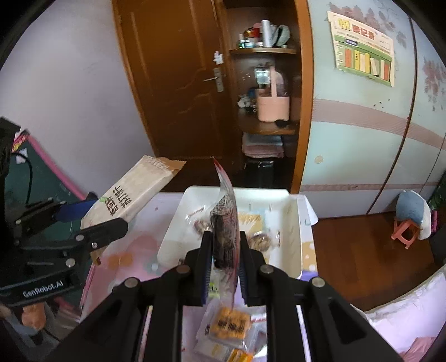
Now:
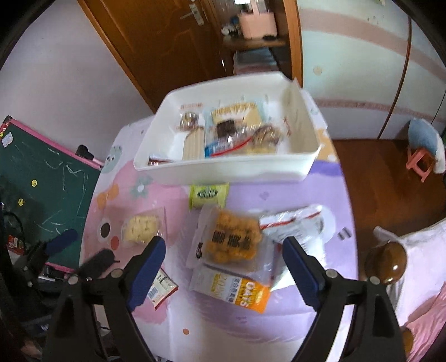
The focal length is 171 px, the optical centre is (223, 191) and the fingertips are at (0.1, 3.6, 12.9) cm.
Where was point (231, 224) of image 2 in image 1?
[231, 316]
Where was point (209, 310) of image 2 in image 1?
out of view
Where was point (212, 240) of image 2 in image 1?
[217, 325]
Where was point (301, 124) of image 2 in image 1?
[293, 241]
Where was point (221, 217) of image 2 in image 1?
[225, 310]
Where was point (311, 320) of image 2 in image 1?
out of view
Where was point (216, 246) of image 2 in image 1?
[219, 328]
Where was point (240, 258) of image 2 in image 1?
[235, 337]
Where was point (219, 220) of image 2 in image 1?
[223, 312]
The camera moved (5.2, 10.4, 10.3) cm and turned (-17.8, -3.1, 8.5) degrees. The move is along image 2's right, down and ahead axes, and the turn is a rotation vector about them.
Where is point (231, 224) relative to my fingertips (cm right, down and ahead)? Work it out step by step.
In image 1: (231, 316)
Lens distortion: too large to triangulate
Depth by eye: about 23.4 cm
Right of the camera = (x - centre x) * depth / focal length = (231 - 223) * 23.4 / 171 = 1.1 cm
Down from the camera = (y - centre y) * depth / focal length = (224 - 191) * 23.4 / 171 = 4.5 cm
Offset = (right, down, depth) - fingertips = (1.1, 4.5, 23.4) - (0.1, 3.6, 12.9) = (1.0, 0.9, 10.5) cm
If I closed now, would that point be between the fingertips? no
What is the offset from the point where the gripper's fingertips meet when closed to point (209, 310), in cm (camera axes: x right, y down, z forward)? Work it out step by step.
In image 1: out of view, so can't triangulate
Depth by eye: about 22.1 cm
Right of the camera: about -2.2 cm
Down from the camera: about 18.8 cm
Offset = (right, down, depth) - fingertips = (-2.2, 18.8, 22.1) - (0.1, 3.6, 12.9) = (-2.3, 15.2, 9.2) cm
If I closed now, would that point be between the fingertips? no
